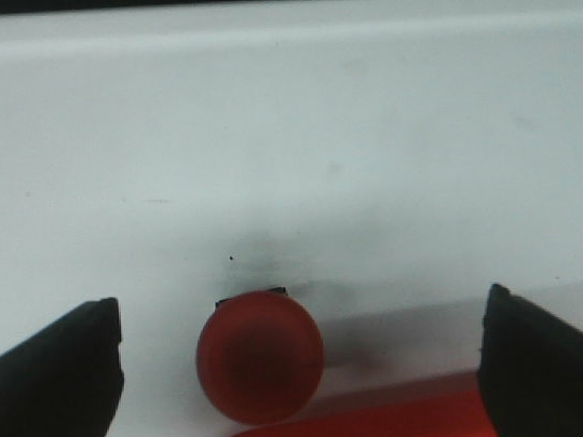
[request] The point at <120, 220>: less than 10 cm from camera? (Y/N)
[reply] N
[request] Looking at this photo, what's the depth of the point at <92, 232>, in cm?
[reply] Approx. 23.3 cm
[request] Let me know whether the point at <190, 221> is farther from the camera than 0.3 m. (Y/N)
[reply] N
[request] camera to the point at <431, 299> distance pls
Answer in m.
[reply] Approx. 0.238 m
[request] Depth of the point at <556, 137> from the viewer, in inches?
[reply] Approx. 10.2 in
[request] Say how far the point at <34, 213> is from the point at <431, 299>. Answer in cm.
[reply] Approx. 17.8 cm
